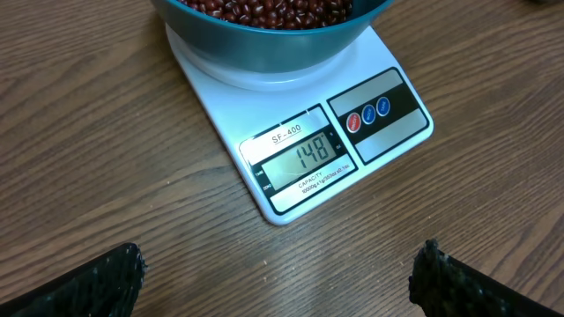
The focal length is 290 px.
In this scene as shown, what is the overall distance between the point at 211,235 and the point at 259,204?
4.0 centimetres

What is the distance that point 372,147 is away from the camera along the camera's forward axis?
0.693ft

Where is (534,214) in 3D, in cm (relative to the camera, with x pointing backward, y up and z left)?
(-23.0, -4.5, -20.4)

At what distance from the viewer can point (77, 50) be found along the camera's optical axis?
222mm

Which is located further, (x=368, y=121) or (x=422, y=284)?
(x=368, y=121)

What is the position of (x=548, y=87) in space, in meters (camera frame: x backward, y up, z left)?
(-0.270, 0.068, -0.252)

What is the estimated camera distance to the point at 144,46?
9.07 inches

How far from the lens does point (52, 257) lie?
17.9 centimetres

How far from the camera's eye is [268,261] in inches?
7.66

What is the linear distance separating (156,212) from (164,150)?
1.78 inches

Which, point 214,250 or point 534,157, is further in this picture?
point 534,157

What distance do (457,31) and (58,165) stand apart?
14.16 inches

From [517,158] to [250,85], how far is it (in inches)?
9.21

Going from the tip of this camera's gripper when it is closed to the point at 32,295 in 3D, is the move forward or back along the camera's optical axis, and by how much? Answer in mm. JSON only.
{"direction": "back", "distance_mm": 35}

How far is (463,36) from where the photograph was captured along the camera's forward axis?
0.904ft

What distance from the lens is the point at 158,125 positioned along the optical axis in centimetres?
21.3

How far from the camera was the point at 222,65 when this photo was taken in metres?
0.186

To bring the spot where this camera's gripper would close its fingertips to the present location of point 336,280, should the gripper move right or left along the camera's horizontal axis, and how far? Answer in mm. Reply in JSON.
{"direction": "right", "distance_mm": 37}

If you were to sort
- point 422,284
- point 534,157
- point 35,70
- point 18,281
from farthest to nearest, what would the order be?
1. point 534,157
2. point 35,70
3. point 18,281
4. point 422,284

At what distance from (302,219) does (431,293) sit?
0.406 ft

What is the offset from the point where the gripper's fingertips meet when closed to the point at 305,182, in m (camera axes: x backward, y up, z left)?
(-0.102, 0.018, -0.016)

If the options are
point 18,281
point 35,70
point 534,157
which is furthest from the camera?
point 534,157

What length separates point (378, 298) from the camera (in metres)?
0.196

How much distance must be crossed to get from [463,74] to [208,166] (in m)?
0.243

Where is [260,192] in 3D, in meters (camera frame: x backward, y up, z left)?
(-0.191, -0.022, 0.015)

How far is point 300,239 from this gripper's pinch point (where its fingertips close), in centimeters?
10.9

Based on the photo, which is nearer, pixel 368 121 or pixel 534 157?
pixel 368 121
